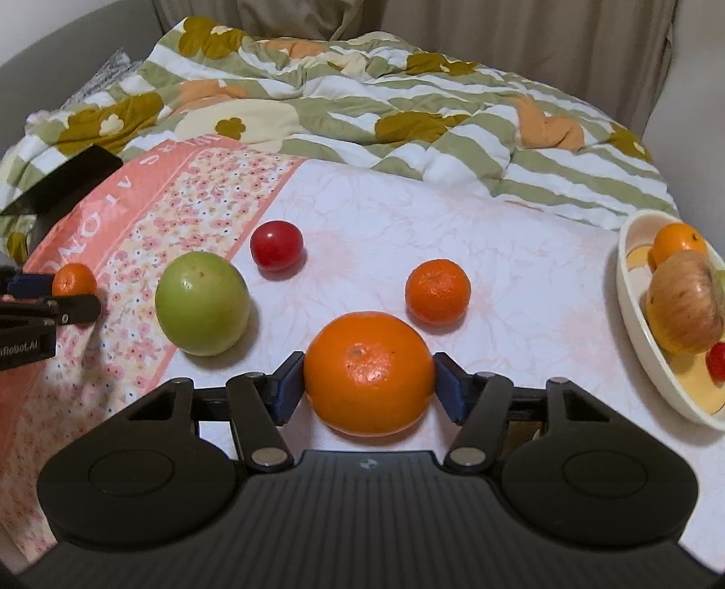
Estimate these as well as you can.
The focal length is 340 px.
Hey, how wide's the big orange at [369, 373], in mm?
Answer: Approx. 50 mm
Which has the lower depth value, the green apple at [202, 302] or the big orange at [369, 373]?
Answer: The big orange
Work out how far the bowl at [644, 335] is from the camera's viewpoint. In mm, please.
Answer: Approx. 149 mm
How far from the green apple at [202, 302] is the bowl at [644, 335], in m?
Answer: Approx. 0.242 m
